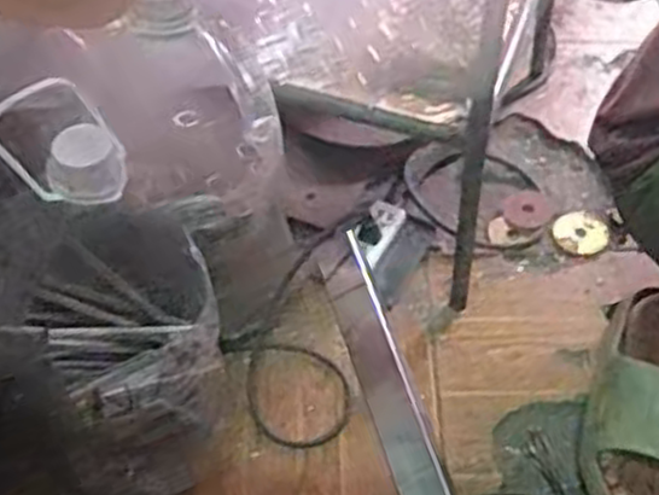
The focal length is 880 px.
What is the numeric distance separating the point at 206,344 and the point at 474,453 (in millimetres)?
321

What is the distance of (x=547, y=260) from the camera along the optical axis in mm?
1065

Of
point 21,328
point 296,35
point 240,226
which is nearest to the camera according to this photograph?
point 21,328

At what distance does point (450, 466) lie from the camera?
0.879 metres

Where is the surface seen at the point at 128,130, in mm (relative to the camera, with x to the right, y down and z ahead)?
(-174, -98, 818)

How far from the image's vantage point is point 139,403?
2.439ft

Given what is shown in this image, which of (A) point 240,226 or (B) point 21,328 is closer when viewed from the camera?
(B) point 21,328

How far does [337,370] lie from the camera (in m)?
0.954

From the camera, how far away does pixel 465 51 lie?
889 millimetres

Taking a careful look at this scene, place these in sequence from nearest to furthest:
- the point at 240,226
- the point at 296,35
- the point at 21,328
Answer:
the point at 21,328 → the point at 240,226 → the point at 296,35

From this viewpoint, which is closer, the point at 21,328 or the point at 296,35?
the point at 21,328

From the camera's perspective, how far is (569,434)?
91.2 cm

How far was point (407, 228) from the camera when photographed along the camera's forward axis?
41.49 inches

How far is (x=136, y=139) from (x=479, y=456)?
454mm

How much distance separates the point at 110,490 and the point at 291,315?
28.1 centimetres

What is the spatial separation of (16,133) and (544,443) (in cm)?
58.6

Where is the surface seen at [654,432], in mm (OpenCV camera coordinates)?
(323, 183, 826)

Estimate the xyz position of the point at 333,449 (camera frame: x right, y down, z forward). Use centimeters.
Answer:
(0.5, 21.0, 89.1)

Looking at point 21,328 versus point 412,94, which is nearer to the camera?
point 21,328

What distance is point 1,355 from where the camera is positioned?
721 mm

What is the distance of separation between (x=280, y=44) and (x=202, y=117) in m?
0.117

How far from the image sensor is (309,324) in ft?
3.297

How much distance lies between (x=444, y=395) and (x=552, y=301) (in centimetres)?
18.7
